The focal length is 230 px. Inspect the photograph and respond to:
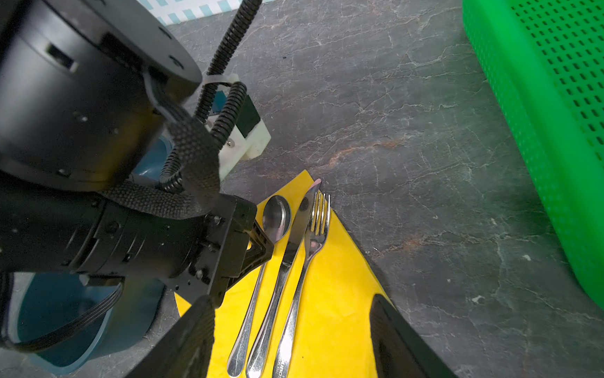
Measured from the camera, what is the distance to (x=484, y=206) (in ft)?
0.68

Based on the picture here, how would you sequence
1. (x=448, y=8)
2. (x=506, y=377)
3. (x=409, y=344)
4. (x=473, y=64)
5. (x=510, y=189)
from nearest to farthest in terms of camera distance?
1. (x=409, y=344)
2. (x=506, y=377)
3. (x=510, y=189)
4. (x=473, y=64)
5. (x=448, y=8)

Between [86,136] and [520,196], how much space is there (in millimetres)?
286

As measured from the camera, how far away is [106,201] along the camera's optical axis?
113 millimetres

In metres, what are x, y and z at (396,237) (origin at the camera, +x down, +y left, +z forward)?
(0.041, -0.086, 0.222)

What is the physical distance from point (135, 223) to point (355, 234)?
18.2 cm

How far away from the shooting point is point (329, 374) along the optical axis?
20.0 cm

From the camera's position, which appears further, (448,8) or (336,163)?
(448,8)

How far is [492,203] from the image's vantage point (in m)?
0.21

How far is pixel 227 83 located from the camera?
0.525 ft

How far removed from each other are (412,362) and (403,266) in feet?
0.52

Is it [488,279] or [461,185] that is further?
[461,185]

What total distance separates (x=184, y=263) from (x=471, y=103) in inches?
11.54

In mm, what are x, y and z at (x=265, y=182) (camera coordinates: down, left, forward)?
(-9, 47, 293)

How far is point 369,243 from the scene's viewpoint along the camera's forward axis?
22.8 cm

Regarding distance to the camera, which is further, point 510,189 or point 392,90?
point 392,90

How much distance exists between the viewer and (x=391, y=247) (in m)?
0.22

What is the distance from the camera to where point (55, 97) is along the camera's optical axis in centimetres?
7.0

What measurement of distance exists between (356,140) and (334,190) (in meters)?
0.06

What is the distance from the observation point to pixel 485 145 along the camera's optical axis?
0.23 m

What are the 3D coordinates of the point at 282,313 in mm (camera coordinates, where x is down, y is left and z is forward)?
(111, 19, 228)

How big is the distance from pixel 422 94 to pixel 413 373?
0.27m

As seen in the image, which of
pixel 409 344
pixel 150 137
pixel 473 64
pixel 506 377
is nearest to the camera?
pixel 409 344
